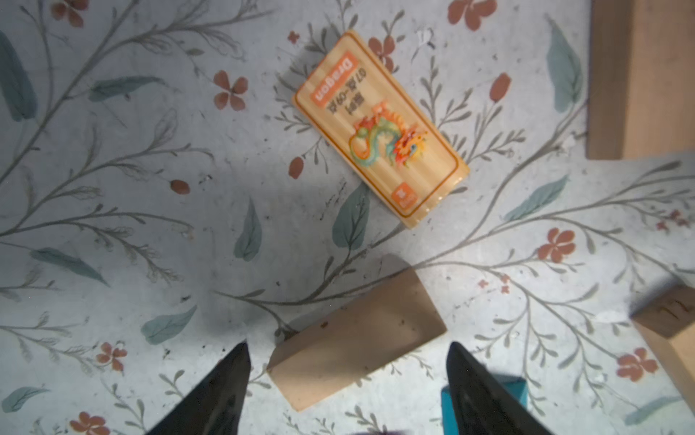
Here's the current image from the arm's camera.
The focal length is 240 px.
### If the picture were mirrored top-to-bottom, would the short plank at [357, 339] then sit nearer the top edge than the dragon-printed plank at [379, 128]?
yes

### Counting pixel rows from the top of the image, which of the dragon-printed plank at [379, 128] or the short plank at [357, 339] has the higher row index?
the short plank

